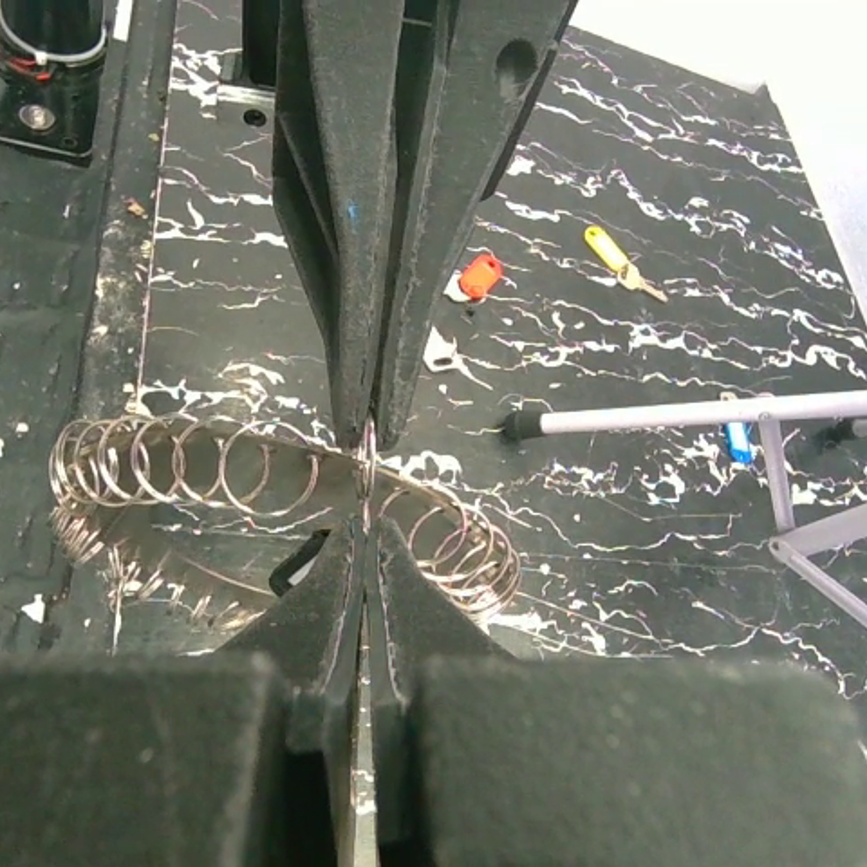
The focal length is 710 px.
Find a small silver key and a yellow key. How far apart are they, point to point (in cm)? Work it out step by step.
Small silver key: pixel (629, 275), depth: about 61.0 cm
Yellow key: pixel (600, 242), depth: about 61.0 cm
Gap in the image plane: about 3.8 cm
Depth gap = 61.0 - 61.0 = 0.0 cm
Straight-line distance = sqrt(gap in the image plane^2 + depth gap^2) = sqrt(3.8^2 + 0.0^2) = 3.8 cm
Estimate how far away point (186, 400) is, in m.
0.412
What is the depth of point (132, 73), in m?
0.514
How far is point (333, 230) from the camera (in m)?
0.144
